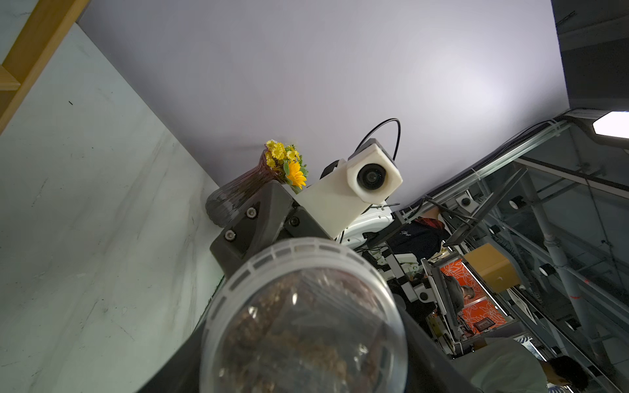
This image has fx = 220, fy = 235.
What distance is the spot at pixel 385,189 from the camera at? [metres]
~0.170 m

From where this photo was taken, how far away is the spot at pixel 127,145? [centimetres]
~48.8 cm

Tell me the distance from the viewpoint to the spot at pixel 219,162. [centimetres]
~71.2 cm

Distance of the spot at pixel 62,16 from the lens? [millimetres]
~180 mm

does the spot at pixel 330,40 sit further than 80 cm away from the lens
no

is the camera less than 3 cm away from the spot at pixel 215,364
no

